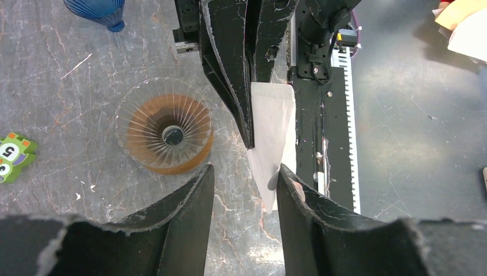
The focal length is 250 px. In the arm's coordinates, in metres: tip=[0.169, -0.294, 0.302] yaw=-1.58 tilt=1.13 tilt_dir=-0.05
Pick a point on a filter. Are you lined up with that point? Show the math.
Filter: pixel (272, 138)
Where the gripper would land, going straight down: (230, 190)
Offset right in the image ≈ 0.018 m
Offset up in the image ≈ 0.020 m
Image right, in the arm's axes = (cos(yaw), sin(yaw)) = (cos(-1.58), sin(-1.58)) = (-0.009, -1.000)
Image up, in the arm's axes = (-sin(yaw), cos(yaw)) = (1.000, -0.009)
Move = offset right · image right + offset up · image up = 0.018 · (-0.009, -1.000) + 0.020 · (1.000, -0.009) = (0.020, -0.018) m
Goal = tip + move = (0.169, -0.294) + (0.020, -0.018) = (0.189, -0.312) m
Length of the move = √(0.020² + (-0.018)²) = 0.027 m
Lined up (within 0.02 m)? 0.027 ≥ 0.02, so no
